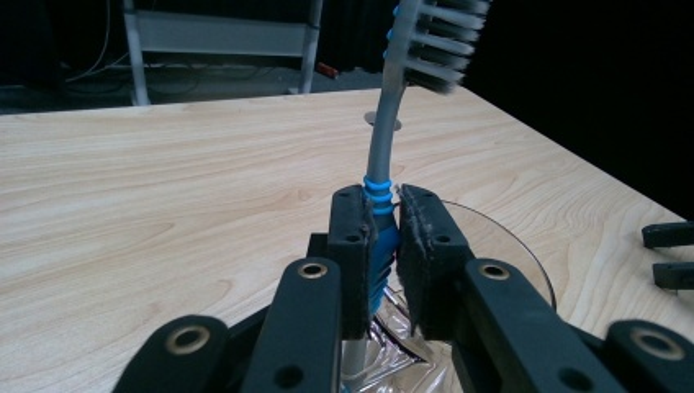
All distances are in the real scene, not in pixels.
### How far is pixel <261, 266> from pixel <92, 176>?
15 cm

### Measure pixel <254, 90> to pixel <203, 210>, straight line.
174 cm

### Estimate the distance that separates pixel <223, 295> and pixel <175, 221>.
7 cm

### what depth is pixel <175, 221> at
25 cm

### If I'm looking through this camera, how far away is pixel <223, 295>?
22 cm

